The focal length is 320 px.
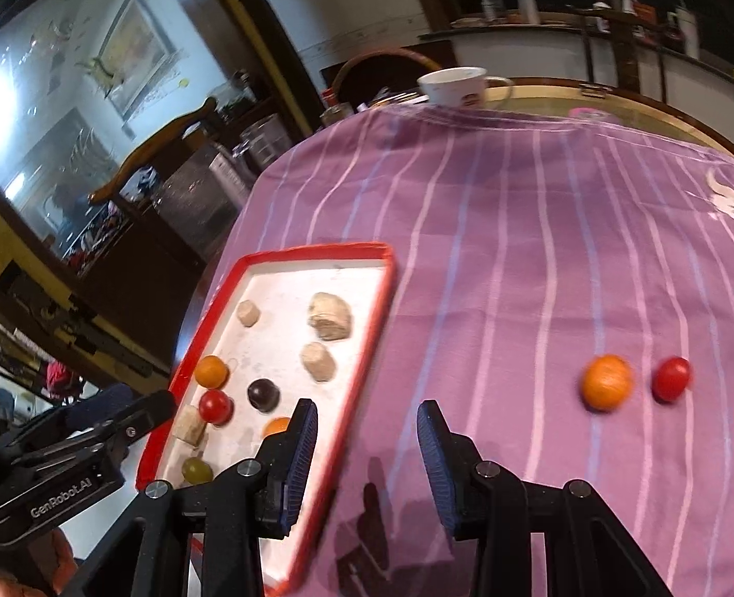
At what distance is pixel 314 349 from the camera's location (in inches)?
9.40

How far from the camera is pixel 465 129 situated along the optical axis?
16.11 inches

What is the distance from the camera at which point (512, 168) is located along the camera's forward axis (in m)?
0.34

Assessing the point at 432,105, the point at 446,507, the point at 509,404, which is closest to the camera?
the point at 446,507

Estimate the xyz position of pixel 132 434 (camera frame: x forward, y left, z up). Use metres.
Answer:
(0.112, 0.114, -0.063)

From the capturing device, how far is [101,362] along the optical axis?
0.90 metres

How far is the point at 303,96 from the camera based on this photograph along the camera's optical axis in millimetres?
1502

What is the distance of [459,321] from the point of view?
0.24 m

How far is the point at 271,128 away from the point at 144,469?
56.6 cm

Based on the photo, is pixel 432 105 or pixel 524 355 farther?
pixel 432 105

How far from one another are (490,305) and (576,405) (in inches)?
4.02

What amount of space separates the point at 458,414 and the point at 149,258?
3.805 feet

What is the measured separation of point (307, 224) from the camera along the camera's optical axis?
36.9 centimetres

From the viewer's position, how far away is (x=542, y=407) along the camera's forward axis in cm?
17.7

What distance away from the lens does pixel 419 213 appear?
0.33 metres

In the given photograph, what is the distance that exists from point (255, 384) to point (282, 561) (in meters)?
0.14

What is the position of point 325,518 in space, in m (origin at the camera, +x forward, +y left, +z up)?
(0.176, 0.028, -0.148)

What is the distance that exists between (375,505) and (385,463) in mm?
30

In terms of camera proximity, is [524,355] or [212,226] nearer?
[524,355]

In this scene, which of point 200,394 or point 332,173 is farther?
point 332,173

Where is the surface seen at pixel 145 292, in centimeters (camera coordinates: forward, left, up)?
(98.0, 82.6, 4.1)

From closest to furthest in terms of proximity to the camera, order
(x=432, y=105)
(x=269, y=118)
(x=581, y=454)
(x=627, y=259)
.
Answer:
(x=581, y=454) < (x=627, y=259) < (x=432, y=105) < (x=269, y=118)
